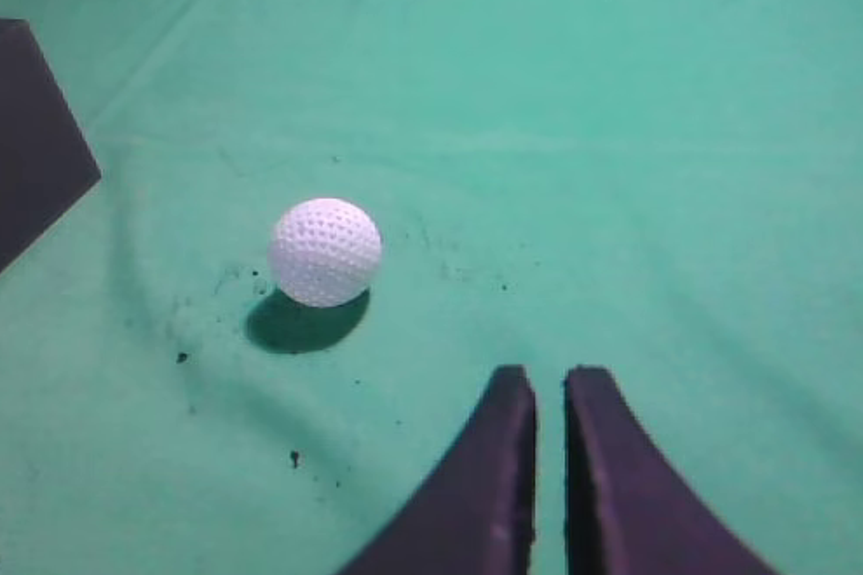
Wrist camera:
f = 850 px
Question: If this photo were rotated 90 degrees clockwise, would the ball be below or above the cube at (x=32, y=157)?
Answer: below

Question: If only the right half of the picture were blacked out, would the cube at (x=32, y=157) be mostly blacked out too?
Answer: no

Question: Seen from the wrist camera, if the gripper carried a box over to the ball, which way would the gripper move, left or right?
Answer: left

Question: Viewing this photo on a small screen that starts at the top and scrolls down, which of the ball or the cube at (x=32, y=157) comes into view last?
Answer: the ball

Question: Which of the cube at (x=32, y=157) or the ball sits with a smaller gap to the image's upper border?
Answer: the cube

